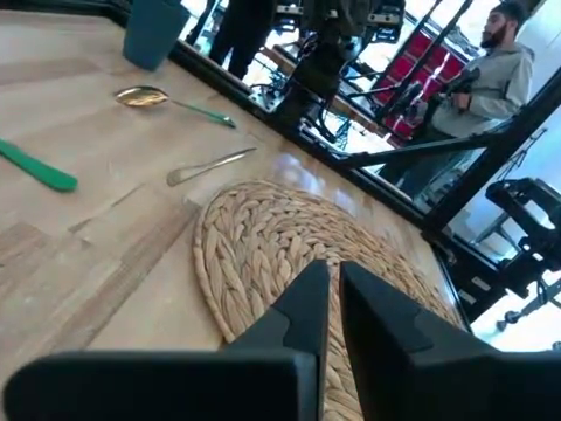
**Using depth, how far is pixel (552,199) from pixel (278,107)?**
I'd say 20.1 in.

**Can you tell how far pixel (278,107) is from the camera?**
Roughly 27.9 in.

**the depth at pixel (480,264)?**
It's 28.9 in away.

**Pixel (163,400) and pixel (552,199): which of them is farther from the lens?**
Pixel (552,199) is more distant.

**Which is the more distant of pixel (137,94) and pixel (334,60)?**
Pixel (334,60) is the more distant one.

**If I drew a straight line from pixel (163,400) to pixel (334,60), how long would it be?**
Roughly 26.2 in.

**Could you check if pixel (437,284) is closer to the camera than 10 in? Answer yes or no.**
no

